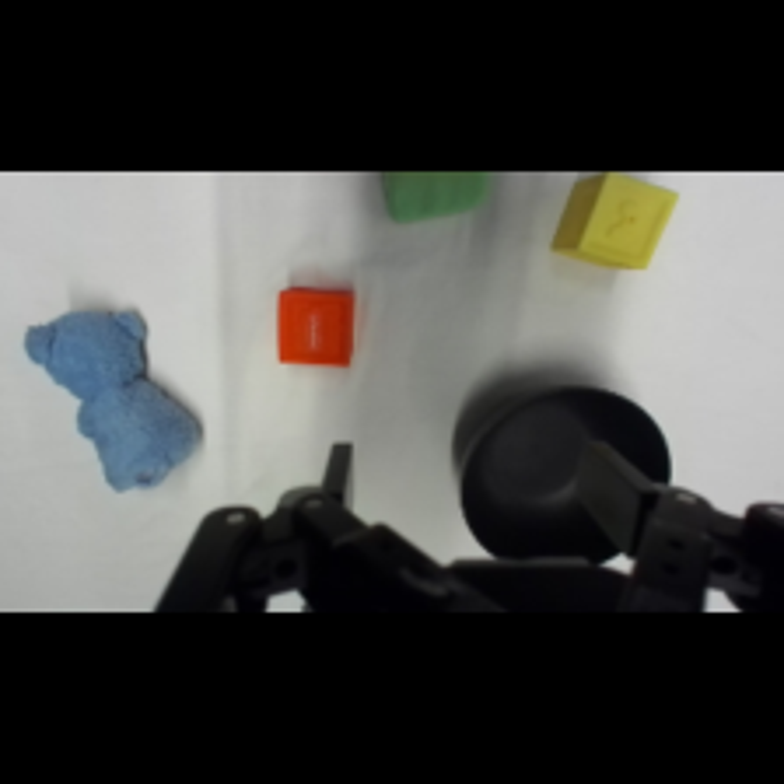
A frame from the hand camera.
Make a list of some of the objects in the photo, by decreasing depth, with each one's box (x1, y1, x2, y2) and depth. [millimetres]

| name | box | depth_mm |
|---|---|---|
| black bowl | [458, 388, 672, 564] | 409 |
| blue teddy bear | [24, 312, 200, 494] | 342 |
| red block | [280, 290, 354, 368] | 323 |
| yellow block | [553, 172, 679, 270] | 311 |

